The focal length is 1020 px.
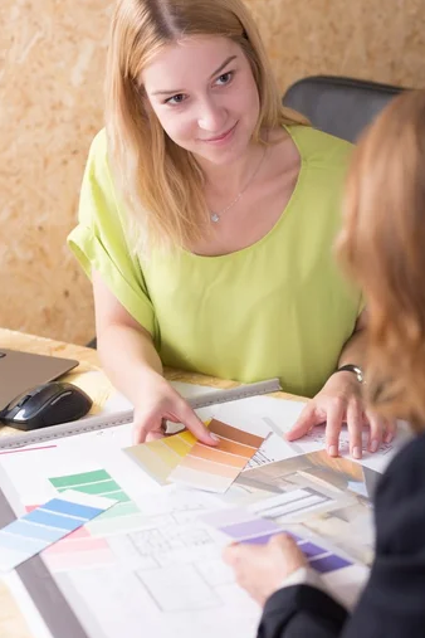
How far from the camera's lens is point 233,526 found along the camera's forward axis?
3.62ft

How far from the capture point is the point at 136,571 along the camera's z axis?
1.03 meters

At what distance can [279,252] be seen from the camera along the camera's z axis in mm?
1576

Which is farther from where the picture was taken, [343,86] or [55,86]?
[55,86]

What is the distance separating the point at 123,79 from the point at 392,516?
37.5 inches

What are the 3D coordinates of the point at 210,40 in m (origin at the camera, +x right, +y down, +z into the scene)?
(0.00, -0.39, 1.44)

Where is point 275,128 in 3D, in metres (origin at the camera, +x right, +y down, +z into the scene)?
(0.10, -0.31, 1.66)

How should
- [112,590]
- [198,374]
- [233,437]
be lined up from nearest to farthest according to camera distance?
[112,590] → [233,437] → [198,374]

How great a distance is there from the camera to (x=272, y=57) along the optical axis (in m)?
2.17

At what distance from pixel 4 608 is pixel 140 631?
5.9 inches

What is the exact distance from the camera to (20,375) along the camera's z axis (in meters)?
1.52

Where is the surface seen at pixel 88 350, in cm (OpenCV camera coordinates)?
(-20, 5, 164)

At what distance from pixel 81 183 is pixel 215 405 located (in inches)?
43.0

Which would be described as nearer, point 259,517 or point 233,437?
point 259,517

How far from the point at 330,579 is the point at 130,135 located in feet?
2.70

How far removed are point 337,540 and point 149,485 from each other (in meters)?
0.25

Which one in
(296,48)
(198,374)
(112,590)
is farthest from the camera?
(296,48)

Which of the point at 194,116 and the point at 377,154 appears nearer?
the point at 377,154

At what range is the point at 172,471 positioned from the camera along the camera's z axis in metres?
1.23

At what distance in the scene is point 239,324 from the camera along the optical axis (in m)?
1.59

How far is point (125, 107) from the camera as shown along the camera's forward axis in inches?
61.1

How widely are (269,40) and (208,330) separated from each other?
32.8 inches

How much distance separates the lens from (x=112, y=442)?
4.34 ft
